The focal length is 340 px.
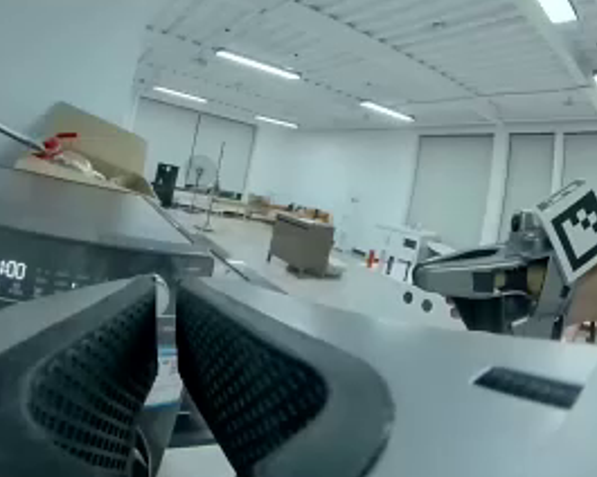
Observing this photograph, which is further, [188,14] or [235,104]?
[235,104]

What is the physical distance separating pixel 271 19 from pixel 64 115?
2471 mm

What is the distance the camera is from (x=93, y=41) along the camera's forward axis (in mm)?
1371

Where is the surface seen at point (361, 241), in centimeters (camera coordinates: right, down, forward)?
(106.1, 7.0, 629.9)

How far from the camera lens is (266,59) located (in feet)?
13.403

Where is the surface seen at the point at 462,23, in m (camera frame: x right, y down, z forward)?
(1.644, -1.752, 2.810)

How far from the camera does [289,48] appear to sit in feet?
12.281

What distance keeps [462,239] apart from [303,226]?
2.684m

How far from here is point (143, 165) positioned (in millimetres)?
1653

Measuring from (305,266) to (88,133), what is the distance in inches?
153.68

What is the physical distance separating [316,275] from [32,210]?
15.699 ft

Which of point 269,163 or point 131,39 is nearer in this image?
point 131,39

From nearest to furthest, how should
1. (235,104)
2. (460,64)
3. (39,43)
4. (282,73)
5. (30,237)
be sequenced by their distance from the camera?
(30,237), (39,43), (460,64), (282,73), (235,104)

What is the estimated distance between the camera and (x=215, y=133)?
5.561 meters

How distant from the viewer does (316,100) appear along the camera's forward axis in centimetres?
508.2

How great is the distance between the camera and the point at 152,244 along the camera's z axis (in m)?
0.472

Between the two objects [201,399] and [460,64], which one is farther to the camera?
[460,64]

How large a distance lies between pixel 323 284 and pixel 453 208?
2695 mm

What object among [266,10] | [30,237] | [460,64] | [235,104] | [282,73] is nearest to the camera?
[30,237]

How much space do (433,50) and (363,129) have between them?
279.5 cm

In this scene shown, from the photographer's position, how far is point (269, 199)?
6.725 meters

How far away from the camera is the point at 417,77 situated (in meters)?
4.195

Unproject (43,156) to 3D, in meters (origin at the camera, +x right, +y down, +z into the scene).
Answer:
(-0.834, -0.229, 0.904)
